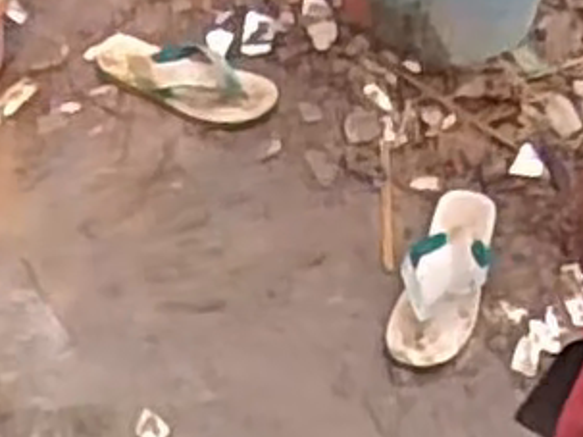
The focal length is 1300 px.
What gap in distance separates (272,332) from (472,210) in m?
0.312

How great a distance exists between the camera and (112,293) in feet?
5.388

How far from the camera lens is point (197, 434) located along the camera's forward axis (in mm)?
1551

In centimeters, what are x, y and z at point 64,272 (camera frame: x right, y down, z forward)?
(-28.7, 6.8, 164.1)

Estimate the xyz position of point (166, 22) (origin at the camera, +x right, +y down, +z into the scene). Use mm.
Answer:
(-181, -283, 1894)

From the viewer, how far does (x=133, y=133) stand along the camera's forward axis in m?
1.778

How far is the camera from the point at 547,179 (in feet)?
5.750

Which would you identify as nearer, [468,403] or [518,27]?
[468,403]

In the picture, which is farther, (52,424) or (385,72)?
(385,72)

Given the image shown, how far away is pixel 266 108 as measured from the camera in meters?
1.807

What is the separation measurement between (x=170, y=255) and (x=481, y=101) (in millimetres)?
494

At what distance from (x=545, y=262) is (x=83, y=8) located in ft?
2.477

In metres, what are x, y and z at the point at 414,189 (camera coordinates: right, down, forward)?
(0.164, -0.038, 1.744)

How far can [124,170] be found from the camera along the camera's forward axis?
68.14 inches

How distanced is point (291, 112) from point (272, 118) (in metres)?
0.029

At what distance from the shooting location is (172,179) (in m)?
1.735

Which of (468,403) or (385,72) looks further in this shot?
(385,72)

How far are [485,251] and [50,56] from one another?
0.671 m

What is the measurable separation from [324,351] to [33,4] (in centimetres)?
69.9

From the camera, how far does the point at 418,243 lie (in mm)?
1696

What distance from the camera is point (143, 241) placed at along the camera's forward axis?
66.21 inches
